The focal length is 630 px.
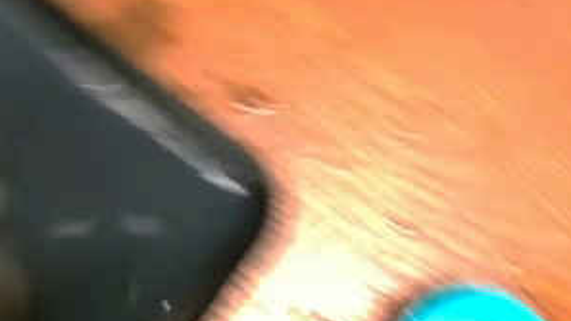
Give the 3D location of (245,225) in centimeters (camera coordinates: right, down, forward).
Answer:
(-1.8, 3.0, 28.2)

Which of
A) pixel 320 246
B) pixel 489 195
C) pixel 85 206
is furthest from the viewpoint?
pixel 489 195

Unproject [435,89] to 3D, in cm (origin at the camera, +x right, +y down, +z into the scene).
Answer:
(7.6, -3.5, 32.4)

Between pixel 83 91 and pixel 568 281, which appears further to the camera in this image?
pixel 568 281

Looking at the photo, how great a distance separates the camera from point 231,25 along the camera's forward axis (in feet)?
0.979

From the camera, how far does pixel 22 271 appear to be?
0.255m

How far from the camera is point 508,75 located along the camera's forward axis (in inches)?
13.24

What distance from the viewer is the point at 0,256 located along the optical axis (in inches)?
10.00

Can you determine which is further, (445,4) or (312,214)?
(445,4)

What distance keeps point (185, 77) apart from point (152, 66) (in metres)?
0.015

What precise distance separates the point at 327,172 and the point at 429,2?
0.104 m

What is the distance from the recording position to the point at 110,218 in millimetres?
267

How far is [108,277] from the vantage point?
0.866 feet

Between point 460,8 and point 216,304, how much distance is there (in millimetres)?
196

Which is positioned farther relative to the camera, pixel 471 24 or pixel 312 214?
pixel 471 24

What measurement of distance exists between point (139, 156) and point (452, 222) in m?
0.158

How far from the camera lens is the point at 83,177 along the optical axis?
0.266 meters

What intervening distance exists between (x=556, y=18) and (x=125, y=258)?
26.1 cm

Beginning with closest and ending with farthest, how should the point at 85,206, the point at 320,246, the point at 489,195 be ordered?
the point at 85,206 → the point at 320,246 → the point at 489,195

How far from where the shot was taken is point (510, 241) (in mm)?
325

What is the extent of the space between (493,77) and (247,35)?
132mm

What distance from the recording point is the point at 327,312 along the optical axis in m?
0.293

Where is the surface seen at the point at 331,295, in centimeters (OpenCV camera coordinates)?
(2.2, 6.5, 29.5)
